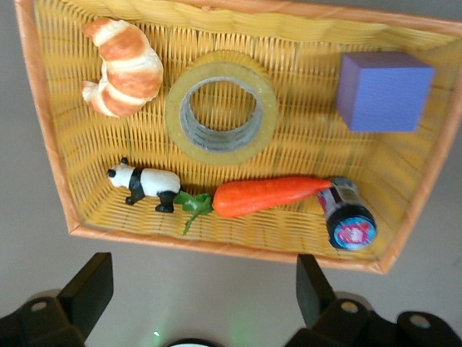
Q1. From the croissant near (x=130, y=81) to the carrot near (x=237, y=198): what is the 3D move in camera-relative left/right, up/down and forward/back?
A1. Right by 10.4 cm; down by 12.2 cm; forward by 8.3 cm

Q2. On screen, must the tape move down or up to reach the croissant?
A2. Up

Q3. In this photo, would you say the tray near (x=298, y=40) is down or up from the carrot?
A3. Up

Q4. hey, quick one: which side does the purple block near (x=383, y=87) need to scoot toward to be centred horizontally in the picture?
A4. Left

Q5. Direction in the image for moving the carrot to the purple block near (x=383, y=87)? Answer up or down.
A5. Up

